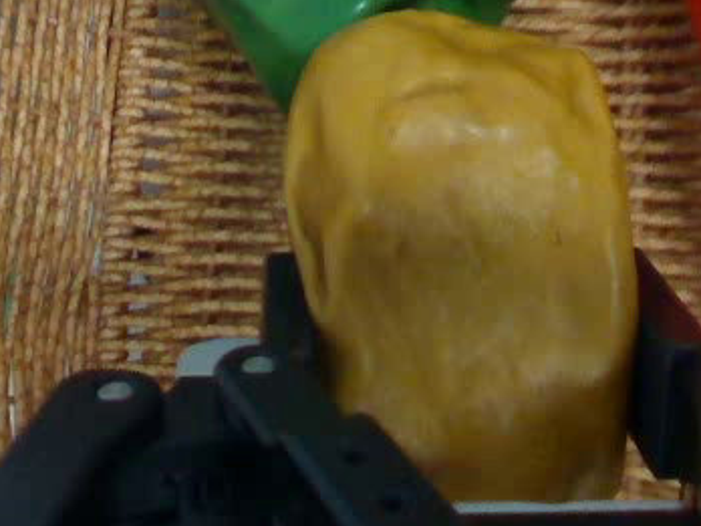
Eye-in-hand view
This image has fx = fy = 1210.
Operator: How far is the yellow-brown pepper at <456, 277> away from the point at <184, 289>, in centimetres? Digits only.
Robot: 12.7
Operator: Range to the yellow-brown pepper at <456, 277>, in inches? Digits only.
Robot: 6.5
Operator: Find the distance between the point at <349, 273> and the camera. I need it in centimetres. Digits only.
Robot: 16.5
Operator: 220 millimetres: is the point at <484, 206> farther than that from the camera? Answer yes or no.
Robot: No
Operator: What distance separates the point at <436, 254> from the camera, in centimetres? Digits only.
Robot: 16.4
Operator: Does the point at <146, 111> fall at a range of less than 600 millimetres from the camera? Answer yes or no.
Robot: Yes
